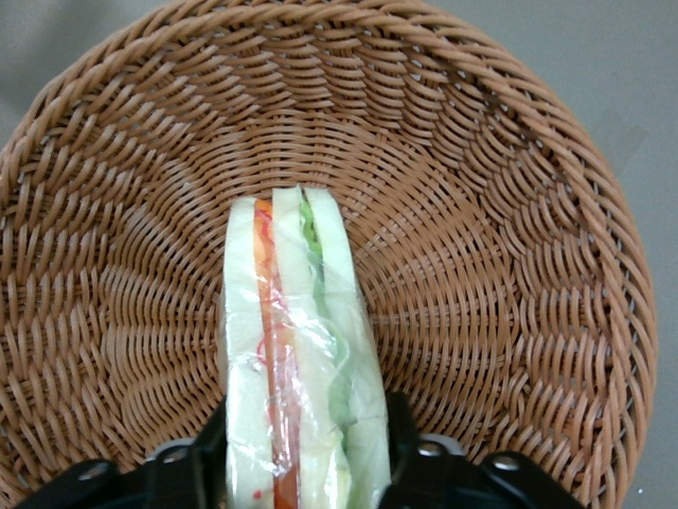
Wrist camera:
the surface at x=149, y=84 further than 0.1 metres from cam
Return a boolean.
true

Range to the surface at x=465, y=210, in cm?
The depth is 20.2 centimetres.

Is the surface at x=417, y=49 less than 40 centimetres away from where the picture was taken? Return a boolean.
true

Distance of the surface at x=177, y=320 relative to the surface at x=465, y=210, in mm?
My estimate is 160 millimetres.

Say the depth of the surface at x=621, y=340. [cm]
Approximately 15.2 centimetres.

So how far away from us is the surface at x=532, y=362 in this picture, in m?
I'd estimate 0.191 metres.

